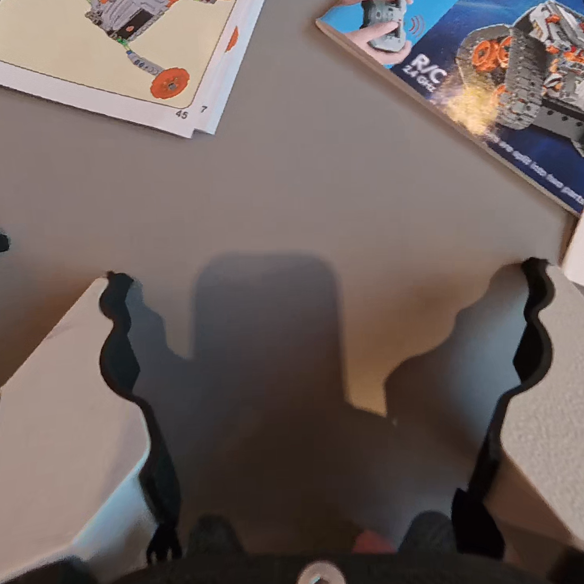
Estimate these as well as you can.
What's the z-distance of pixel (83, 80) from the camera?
17.1 cm

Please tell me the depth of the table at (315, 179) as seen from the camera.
15.4 cm

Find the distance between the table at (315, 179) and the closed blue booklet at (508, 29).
9.5 cm

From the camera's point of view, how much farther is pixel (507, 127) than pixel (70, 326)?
4.3 cm

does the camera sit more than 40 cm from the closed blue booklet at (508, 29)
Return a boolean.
false

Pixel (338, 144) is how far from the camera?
15.6 cm

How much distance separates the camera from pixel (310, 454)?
13.2 cm

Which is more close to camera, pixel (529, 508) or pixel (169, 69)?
pixel (529, 508)

